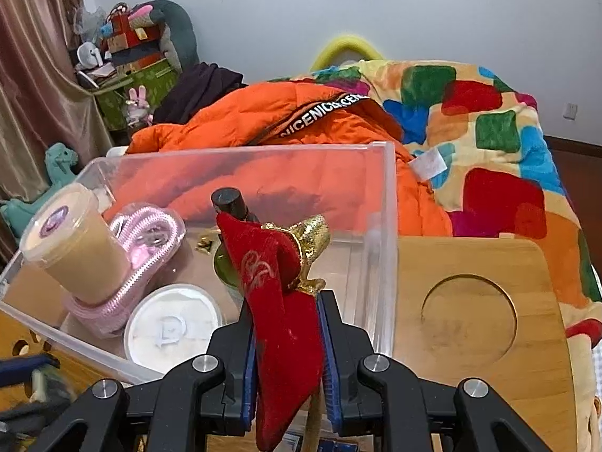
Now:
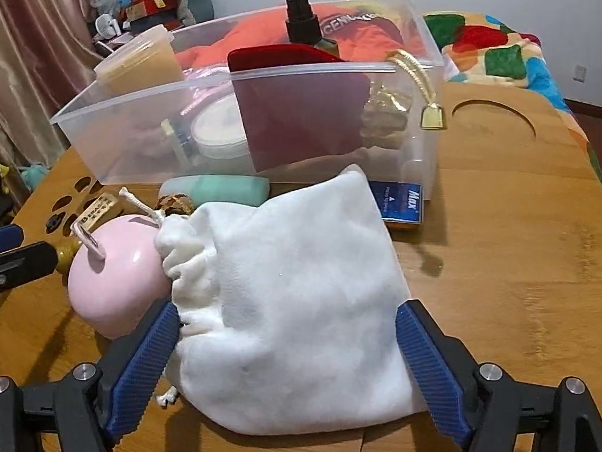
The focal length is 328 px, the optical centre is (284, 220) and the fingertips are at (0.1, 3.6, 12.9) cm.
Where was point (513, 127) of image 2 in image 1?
[491, 322]
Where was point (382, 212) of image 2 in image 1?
out of view
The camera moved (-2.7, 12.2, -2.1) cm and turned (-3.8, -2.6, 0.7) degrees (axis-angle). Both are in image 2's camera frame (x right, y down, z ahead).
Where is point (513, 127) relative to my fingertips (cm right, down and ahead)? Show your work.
Same point in image 1: (491, 322)
Lens distortion: too large to triangulate
Estimated depth ~ 19.3 cm
Right of the camera ~ 17.0 cm
Down from the camera ~ -6.9 cm
From the fingertips = (right, down, depth) - fingertips = (17.0, -6.9, 19.3) - (0.1, 3.6, 12.9) = (16.9, -10.5, 6.4) cm
Between the fingers? no
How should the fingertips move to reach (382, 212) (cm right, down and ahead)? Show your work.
Same point in image 1: out of view, so can't triangulate
Estimated depth ~ 15.2 cm
Right of the camera ~ 4.7 cm
Down from the camera ~ -0.4 cm
From the fingertips = (right, down, depth) - fingertips = (4.7, -0.4, 15.2) - (0.1, 3.6, 12.9) = (4.6, -4.0, 2.3) cm
Between the fingers? no
